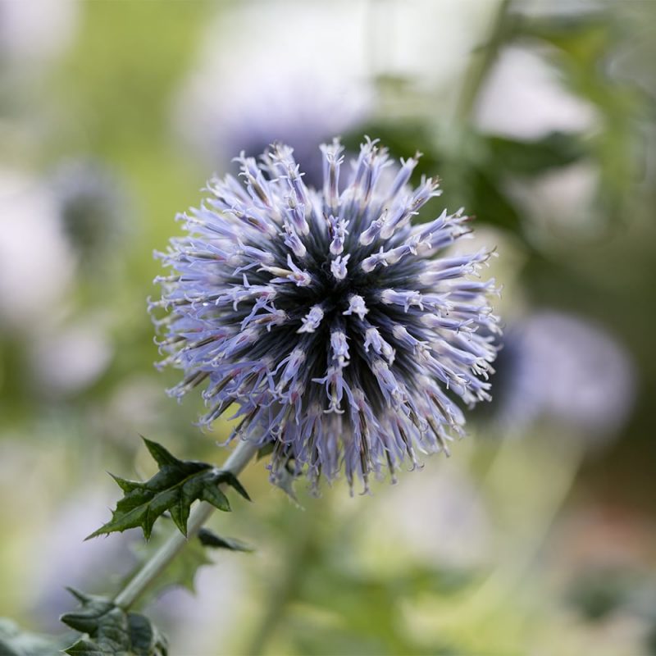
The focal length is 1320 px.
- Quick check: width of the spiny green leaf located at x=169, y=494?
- 12 mm.
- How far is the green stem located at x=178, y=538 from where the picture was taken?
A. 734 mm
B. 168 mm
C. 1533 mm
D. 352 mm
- B
